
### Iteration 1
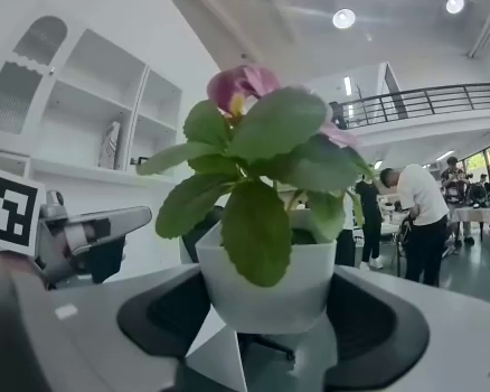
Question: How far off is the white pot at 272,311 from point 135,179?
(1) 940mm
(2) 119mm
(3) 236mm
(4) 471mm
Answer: (1)

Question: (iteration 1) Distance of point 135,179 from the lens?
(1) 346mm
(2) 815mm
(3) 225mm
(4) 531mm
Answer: (2)

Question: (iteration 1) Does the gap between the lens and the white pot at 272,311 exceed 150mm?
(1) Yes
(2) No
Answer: (2)


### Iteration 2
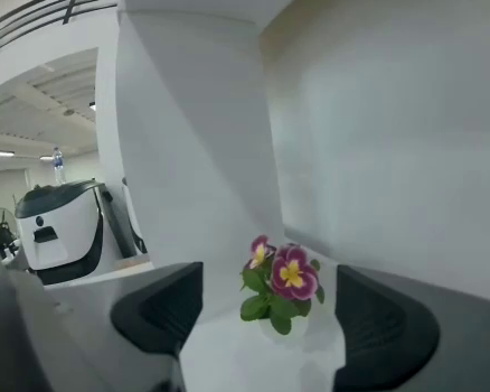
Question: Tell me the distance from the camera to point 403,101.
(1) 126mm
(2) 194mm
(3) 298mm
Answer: (1)

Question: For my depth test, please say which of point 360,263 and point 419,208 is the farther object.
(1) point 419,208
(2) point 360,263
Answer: (2)

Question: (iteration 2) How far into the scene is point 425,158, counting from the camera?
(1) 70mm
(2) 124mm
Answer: (2)

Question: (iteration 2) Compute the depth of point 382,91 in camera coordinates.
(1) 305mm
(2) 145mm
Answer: (2)

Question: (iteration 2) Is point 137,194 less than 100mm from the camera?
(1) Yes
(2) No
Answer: (2)

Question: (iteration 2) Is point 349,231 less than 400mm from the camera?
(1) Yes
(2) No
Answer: (1)

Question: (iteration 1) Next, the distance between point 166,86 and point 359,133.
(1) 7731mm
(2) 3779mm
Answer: (2)

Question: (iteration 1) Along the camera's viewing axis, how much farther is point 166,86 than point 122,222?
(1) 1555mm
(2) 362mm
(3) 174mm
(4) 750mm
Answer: (4)

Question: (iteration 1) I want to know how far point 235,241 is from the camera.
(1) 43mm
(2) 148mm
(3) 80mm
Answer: (3)

